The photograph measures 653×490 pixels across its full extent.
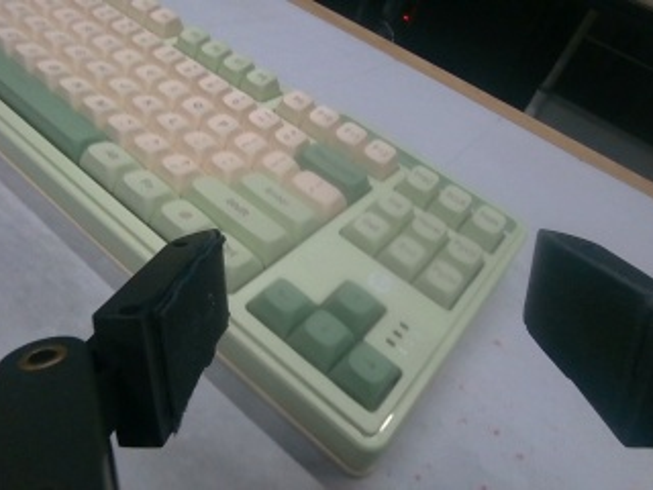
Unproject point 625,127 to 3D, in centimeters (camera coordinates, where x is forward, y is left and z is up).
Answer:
(140.7, -97.9, 38.5)

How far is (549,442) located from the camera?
178 mm

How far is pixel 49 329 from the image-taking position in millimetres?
160

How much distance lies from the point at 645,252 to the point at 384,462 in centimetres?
26.3

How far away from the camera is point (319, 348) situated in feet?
0.493

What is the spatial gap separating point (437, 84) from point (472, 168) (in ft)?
0.465

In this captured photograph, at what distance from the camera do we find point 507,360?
0.203m

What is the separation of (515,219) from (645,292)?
0.167 metres

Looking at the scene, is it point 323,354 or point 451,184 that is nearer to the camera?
point 323,354

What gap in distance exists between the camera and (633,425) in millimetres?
71

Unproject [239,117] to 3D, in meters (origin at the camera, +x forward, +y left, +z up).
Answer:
(0.234, 0.045, 0.067)

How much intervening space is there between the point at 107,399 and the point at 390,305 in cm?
12.5

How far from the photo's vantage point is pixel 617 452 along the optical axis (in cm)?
18.2

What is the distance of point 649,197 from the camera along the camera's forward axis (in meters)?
0.368

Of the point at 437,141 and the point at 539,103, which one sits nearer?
the point at 437,141

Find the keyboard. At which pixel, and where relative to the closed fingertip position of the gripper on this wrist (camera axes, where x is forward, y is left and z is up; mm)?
(217, 184), offset (81, 60, 32)

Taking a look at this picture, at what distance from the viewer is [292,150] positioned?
222 millimetres

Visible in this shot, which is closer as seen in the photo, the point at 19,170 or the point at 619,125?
the point at 19,170
